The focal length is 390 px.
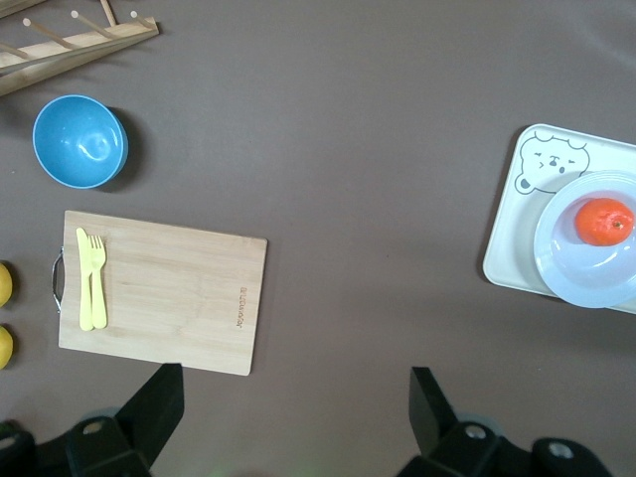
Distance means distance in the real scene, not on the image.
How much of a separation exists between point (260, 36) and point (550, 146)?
1.609ft

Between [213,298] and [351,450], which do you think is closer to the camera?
[213,298]

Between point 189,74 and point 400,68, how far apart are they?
1.087 ft

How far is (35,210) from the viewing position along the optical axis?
63.0cm

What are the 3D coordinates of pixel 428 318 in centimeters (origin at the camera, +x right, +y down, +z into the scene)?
(18.4, 12.9, 65.7)

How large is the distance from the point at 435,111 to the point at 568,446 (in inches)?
23.13

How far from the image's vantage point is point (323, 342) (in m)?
0.66

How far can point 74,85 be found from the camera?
603 millimetres

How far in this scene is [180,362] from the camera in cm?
65.7

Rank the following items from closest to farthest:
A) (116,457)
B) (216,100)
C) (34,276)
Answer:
(116,457), (216,100), (34,276)

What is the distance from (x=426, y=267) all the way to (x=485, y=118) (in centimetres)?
25.7

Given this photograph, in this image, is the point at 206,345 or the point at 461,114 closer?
the point at 461,114

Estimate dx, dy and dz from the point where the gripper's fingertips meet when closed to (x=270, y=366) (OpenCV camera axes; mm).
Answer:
(-77, 153, 505)

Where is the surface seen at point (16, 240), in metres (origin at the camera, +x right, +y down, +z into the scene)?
(-0.509, -0.003, 0.638)

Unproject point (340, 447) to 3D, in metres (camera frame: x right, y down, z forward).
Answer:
(0.035, 0.371, 0.693)

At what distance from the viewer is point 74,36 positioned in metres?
0.55

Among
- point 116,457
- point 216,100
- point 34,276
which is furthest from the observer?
point 34,276

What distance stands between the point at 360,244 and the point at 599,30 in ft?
1.63

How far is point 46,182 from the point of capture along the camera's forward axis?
0.62 metres

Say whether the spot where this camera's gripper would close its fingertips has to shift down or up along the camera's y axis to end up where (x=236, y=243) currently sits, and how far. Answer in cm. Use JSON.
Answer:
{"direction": "up", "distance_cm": 6.0}

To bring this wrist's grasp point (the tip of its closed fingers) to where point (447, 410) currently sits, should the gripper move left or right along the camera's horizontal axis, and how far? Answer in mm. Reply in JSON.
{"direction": "right", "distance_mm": 49}

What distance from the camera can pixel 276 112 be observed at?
1.997ft

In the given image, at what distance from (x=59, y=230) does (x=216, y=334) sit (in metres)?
0.31

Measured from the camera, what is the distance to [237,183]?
62.4 cm

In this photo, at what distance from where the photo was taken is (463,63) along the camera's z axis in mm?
598

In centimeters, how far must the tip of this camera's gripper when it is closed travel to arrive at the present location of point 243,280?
48.5

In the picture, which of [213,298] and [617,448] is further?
[617,448]
